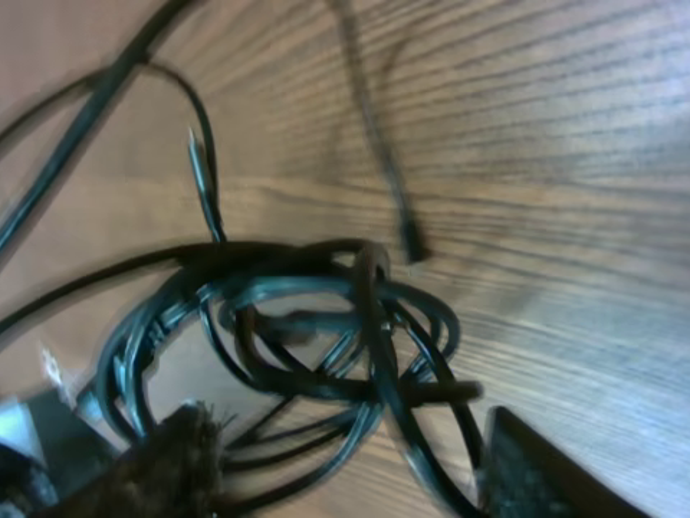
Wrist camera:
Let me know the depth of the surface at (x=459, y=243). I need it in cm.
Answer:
~24.2 cm.
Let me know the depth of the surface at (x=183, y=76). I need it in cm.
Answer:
~36.6 cm.
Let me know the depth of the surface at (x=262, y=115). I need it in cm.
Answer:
~31.7 cm.
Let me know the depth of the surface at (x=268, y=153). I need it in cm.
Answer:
~32.2 cm.
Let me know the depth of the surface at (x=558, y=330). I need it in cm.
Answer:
~21.9 cm.
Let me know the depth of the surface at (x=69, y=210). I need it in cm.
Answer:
~60.1 cm.
